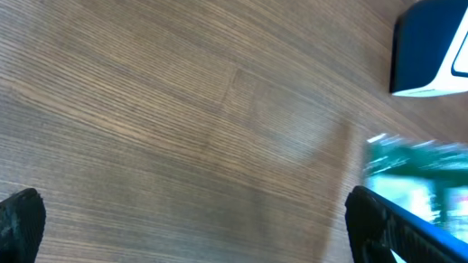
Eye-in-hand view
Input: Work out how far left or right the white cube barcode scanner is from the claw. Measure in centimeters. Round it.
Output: right 26
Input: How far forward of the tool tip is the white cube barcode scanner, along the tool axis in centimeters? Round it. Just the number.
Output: 24
